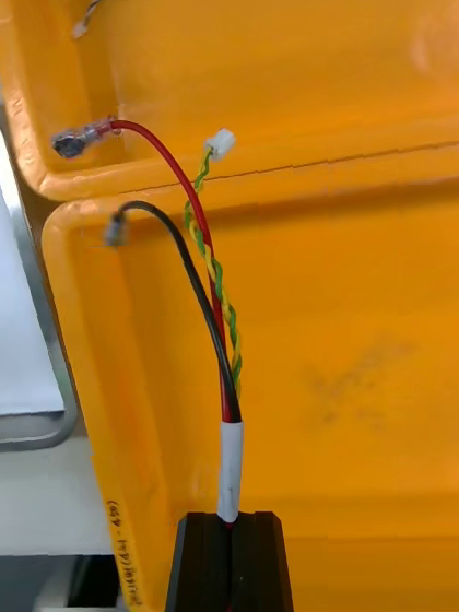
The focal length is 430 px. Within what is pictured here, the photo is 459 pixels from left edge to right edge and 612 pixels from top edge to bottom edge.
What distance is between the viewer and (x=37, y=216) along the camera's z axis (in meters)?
0.313

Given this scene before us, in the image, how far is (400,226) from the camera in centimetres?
28.4

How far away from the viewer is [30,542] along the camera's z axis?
392mm

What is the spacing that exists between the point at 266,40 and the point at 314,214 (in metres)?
0.111

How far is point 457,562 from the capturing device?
1.022ft

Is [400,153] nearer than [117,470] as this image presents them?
Yes

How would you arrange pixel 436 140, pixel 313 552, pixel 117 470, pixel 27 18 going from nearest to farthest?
pixel 436 140 < pixel 27 18 < pixel 117 470 < pixel 313 552

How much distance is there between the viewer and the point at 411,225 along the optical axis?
28.3 centimetres

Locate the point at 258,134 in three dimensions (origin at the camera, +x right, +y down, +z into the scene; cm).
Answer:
(1.9, -11.1, 28.2)

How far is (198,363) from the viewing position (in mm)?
324

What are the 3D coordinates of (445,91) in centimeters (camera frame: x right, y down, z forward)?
(13.1, -13.1, 26.3)

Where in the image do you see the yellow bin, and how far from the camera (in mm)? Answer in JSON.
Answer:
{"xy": [361, 338], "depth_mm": 304}

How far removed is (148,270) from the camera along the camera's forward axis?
0.312 metres

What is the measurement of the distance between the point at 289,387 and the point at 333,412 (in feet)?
0.126

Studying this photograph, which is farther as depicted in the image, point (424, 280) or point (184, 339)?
point (184, 339)

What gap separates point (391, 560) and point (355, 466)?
0.076 m

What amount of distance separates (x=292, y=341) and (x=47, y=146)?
0.651 feet

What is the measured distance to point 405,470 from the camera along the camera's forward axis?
322 mm
